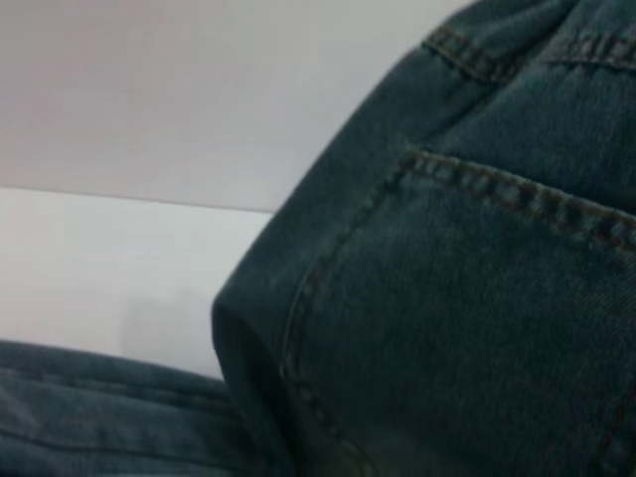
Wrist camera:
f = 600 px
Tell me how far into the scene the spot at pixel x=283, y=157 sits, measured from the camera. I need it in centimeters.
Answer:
Roughly 57.8 centimeters.
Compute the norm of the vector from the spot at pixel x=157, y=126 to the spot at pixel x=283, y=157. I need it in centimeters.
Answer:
Straight line: 16.3 centimeters.
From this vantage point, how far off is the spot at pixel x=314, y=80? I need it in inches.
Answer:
Somewhere near 21.1 inches.
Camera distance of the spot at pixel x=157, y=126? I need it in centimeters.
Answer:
Around 43.8 centimeters.
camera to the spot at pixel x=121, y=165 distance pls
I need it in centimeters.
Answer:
Around 43.5 centimeters.
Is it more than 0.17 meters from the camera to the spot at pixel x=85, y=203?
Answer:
Yes
